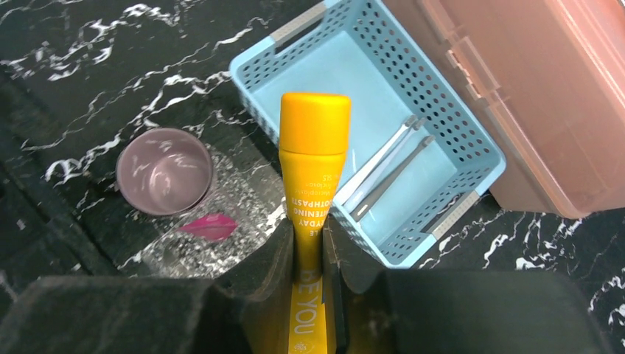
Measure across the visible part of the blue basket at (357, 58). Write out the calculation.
Actual size ≈ 29.6 cm
Edges: (288, 23), (452, 224)
Size in pixels = sqrt((452 - 288)^2 + (224 - 23)^2) = 259 px
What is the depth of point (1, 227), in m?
0.351
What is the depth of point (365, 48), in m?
0.457
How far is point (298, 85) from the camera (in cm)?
43.9
